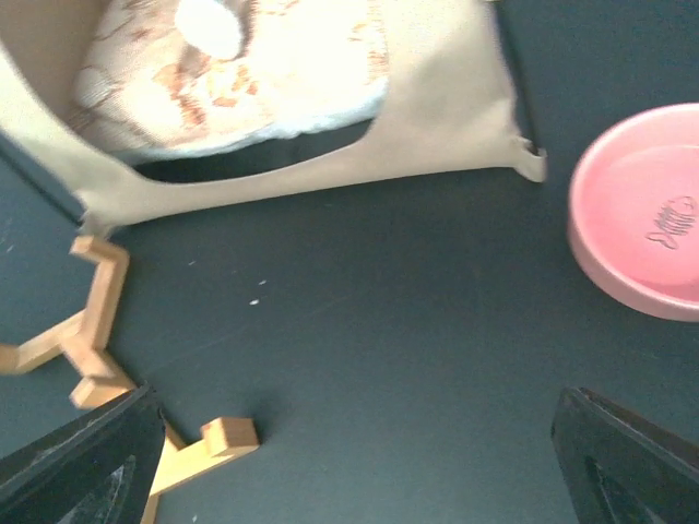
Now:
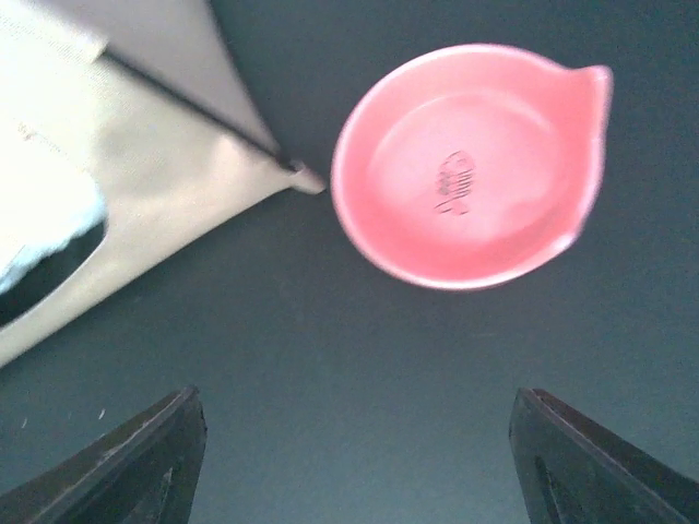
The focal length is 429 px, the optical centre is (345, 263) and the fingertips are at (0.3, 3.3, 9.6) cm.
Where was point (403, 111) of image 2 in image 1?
[651, 145]
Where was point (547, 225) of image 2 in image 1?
out of view
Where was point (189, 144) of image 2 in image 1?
[475, 95]
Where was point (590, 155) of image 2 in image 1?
out of view
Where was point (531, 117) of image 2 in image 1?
out of view
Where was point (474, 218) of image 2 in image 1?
[681, 257]
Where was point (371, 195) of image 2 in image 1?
[597, 202]
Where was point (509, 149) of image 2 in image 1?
out of view
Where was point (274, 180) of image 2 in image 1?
[511, 155]
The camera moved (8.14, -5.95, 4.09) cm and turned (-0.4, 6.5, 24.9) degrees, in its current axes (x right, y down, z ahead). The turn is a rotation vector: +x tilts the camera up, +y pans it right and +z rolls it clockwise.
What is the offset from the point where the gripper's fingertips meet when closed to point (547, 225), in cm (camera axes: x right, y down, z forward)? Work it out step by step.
Same point in image 1: out of view, so can't triangulate
Depth by eye ≈ 20.9 cm
Right of the camera ≈ 10.0 cm
Down from the camera ≈ -1.9 cm
From the fingertips = (right, down, depth) − fingertips = (10.0, -1.9, 20.9) − (0.3, 3.3, 9.6) = (9.7, -5.2, 11.3) cm
If I closed now, would that point be between the fingertips? no
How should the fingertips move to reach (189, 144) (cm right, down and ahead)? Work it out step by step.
Same point in image 1: (475, 95)
Lens distortion: small
With the camera's turn undone = (475, 95) rotated by (0.4, -6.5, -24.9) degrees = (344, 66)
Shift in x = 344 − 189 = 155 px
Pixels from centre = 344 − 345 = -1 px
Depth = (focal length × move right − pixels from centre × move ahead) / shift = (429 × 8.14 − (-1) × 4.09) / 155 = (3492.06 − (-4.09)) / 155 = 3496.15 / 155 = 22.6 cm
Right of the camera = (x − centre x) × depth / focal length = (189 − 345) × 22.6 / 429 = -8.2 cm
Down from the camera = (y − centre y) × depth / focal length = (144 − 263) × 22.6 / 429 = -6.3 cm
From the fingertips = (right, down, depth) − fingertips = (-8.2, -6.3, 22.6) − (0.3, 3.3, 9.6) = (-8.5, -9.6, 13.0) cm
If I closed now, would that point be between the fingertips? no
